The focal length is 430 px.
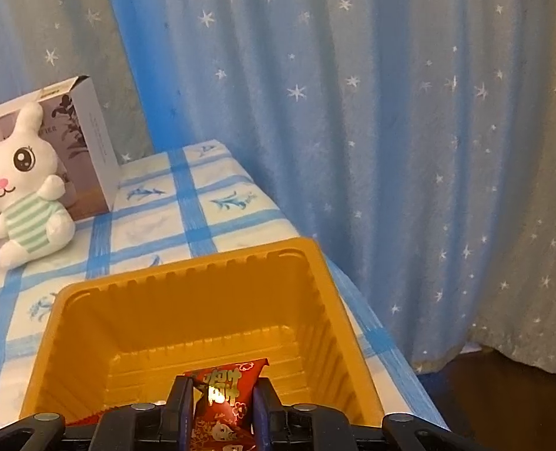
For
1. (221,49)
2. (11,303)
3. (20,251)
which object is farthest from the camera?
(221,49)

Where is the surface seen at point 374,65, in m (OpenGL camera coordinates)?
(0.161, 0.263, -0.680)

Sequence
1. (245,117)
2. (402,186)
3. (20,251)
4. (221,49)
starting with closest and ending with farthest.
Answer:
(20,251), (221,49), (245,117), (402,186)

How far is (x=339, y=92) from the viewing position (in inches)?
28.76

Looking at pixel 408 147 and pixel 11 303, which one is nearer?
pixel 11 303

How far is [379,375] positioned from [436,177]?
25.46 inches

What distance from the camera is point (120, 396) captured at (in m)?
0.312

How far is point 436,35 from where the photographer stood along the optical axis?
71.4 centimetres

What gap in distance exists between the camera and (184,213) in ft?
1.794

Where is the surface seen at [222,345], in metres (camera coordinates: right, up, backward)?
(-0.045, -0.098, -0.352)

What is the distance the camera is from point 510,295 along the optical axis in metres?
1.064

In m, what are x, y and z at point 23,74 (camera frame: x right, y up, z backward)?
(-0.433, 0.282, -0.654)

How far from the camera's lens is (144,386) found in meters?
0.321

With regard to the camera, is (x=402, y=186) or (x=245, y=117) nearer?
(x=245, y=117)

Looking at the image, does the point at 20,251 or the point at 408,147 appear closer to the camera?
the point at 20,251

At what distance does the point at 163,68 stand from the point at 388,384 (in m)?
0.648

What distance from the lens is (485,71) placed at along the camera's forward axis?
0.745 metres

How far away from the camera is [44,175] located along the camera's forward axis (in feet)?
1.559

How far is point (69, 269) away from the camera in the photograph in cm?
47.2

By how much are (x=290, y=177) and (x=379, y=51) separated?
0.287 metres

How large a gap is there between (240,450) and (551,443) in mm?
1221

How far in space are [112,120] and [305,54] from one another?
0.348 meters

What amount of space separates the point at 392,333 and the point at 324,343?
81.4 centimetres
